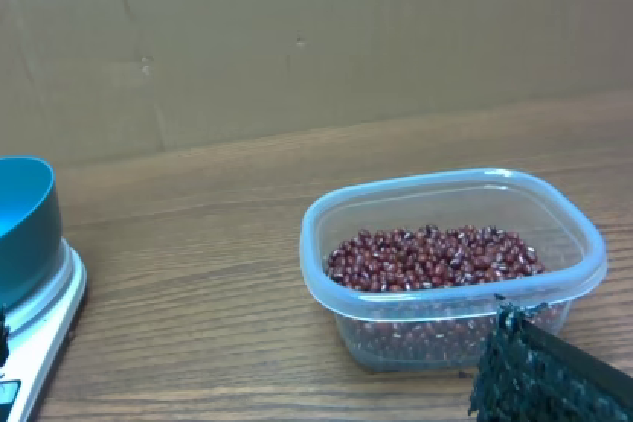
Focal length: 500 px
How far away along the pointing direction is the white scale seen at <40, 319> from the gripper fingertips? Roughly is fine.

~0.20 m

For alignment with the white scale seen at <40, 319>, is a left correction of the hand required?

Yes

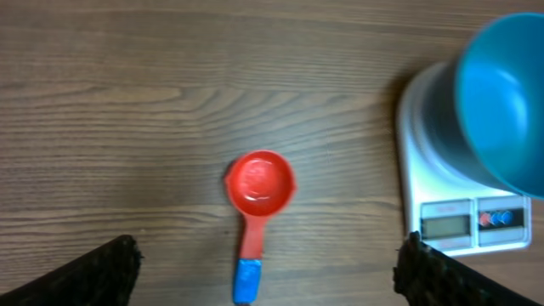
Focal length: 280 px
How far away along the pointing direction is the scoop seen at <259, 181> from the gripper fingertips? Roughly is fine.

~0.17 m

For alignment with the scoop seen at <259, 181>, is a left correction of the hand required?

Yes

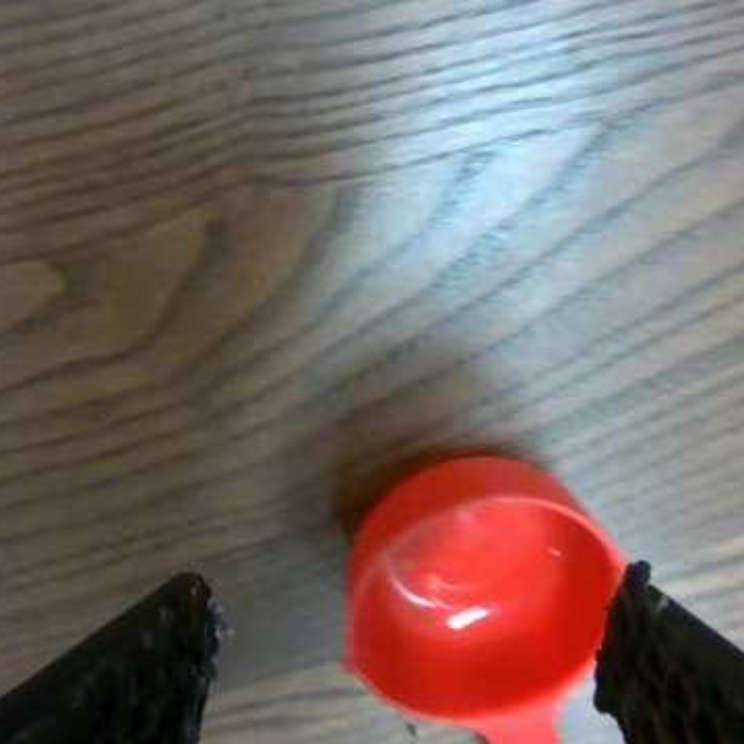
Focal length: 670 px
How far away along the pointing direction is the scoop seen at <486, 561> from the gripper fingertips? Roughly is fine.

~0.06 m

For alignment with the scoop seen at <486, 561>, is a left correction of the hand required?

No

